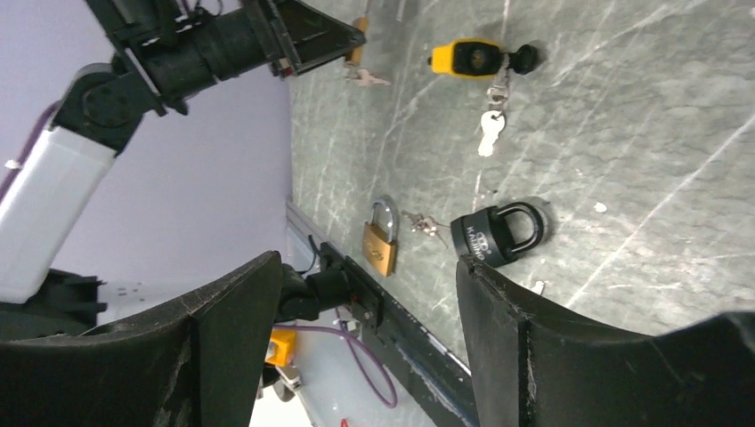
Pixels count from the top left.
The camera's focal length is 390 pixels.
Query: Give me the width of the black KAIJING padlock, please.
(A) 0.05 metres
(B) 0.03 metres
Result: (A) 0.05 metres
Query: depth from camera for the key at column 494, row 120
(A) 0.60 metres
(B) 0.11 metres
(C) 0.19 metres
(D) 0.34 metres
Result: (D) 0.34 metres
